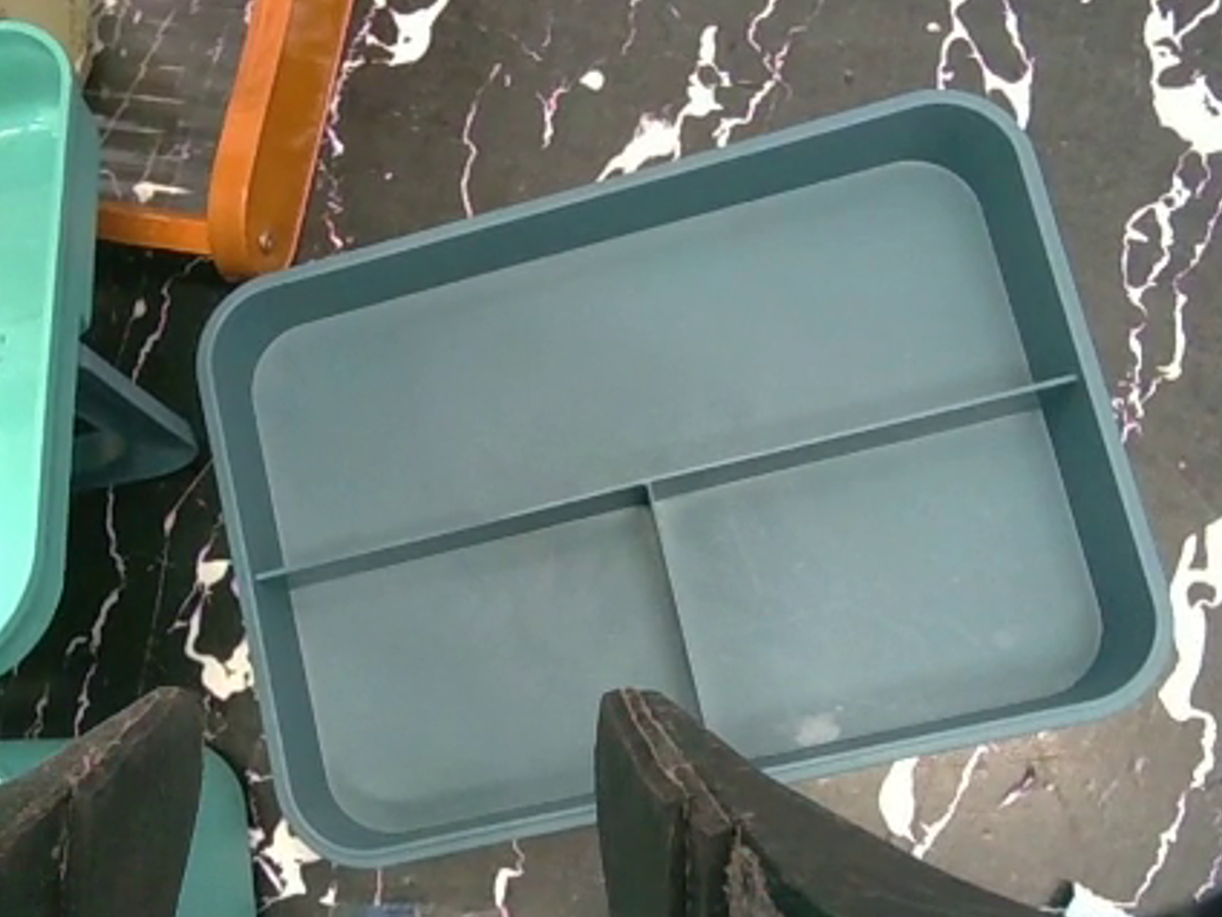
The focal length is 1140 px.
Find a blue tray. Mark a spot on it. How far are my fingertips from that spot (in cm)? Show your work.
Where the fingertips would meet: at (395, 710), depth ~ 14.9 cm
Blue tray: at (739, 433), depth ~ 30.1 cm
Ahead = object depth - fingertip depth = 30.1 - 14.9 = 15.2 cm
Right of the fingertips ~ 8.3 cm
Down from the fingertips ~ -5.6 cm
Straight-line distance = sqrt(ahead**2 + right**2 + down**2) = sqrt(15.2**2 + 8.3**2 + (-5.6)**2) = 18.2 cm
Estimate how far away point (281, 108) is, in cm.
30.0
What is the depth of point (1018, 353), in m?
0.291
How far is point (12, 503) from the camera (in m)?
0.226
